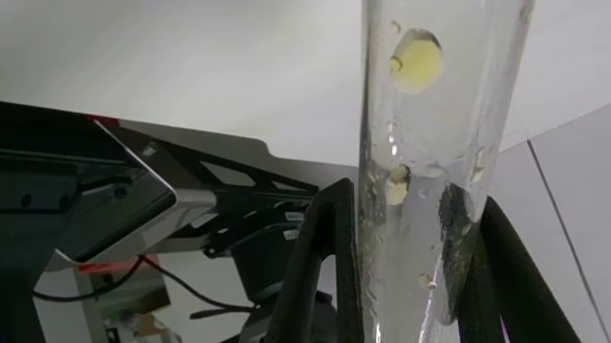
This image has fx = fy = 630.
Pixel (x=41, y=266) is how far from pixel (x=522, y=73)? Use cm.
roughly 41.8 centimetres
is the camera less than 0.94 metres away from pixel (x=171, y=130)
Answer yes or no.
yes
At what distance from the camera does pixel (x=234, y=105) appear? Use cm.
Estimated at 40.5 centimetres.
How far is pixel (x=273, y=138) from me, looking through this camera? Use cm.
48.5 centimetres or so.
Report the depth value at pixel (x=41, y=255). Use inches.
Its depth is about 18.7 inches.
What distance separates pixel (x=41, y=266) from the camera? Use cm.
Somewhere near 47.7 centimetres.
